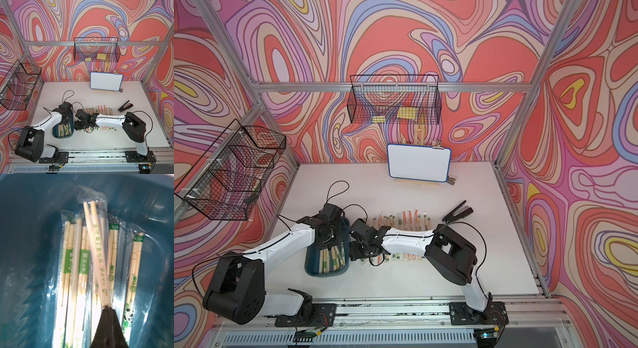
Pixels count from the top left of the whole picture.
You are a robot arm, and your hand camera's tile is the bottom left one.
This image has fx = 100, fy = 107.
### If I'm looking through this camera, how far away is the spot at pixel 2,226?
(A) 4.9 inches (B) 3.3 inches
(B) 3.3 inches

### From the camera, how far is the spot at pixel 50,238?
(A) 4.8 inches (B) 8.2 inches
(A) 4.8 inches

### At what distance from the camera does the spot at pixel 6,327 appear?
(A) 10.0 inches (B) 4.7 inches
(B) 4.7 inches

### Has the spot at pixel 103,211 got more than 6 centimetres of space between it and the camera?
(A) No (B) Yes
(B) Yes

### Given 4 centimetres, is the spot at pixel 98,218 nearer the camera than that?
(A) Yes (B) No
(B) No

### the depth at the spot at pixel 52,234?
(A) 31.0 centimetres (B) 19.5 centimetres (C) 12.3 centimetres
(C) 12.3 centimetres

